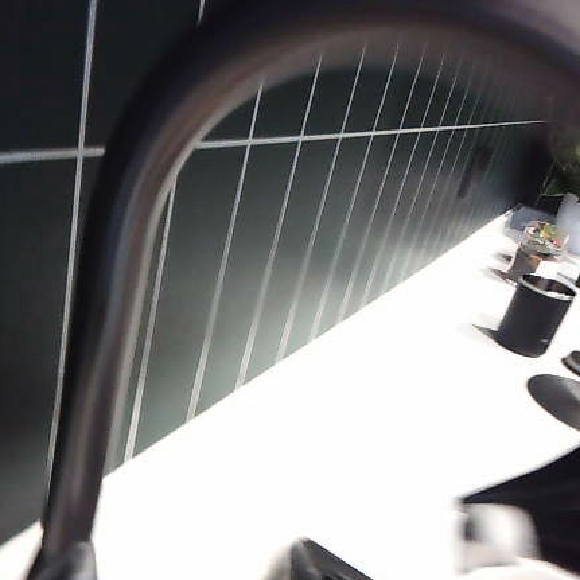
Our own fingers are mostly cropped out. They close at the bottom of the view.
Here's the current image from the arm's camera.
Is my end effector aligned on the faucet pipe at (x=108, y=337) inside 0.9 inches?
No.
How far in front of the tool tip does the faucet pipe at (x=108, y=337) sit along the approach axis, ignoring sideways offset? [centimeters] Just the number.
12.5
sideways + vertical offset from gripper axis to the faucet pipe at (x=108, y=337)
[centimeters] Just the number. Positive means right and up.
(-4.2, -3.1)
